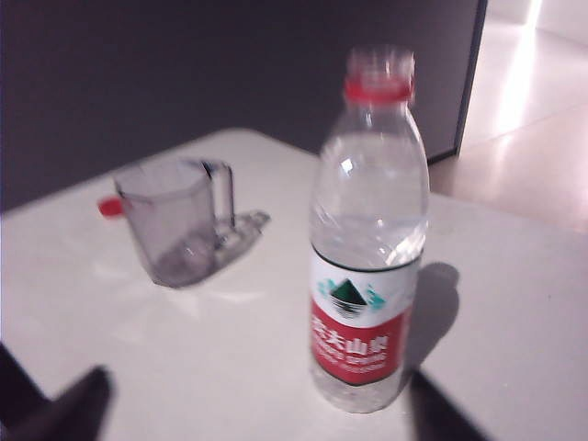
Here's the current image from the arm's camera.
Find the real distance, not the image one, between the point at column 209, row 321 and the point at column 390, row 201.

Roughly 225 millimeters in a straight line.

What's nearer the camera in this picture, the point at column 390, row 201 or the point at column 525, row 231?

That would be the point at column 390, row 201.

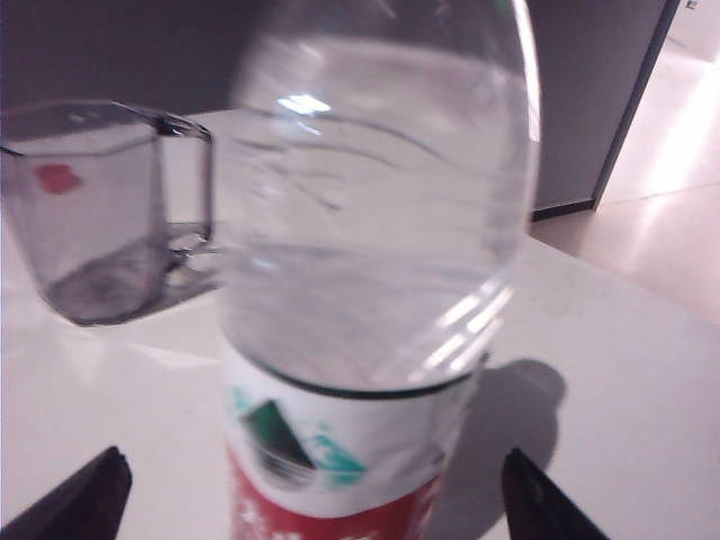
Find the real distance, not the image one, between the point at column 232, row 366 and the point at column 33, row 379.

Roughly 202 millimeters in a straight line.

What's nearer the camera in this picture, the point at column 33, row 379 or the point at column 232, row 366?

That would be the point at column 232, row 366.

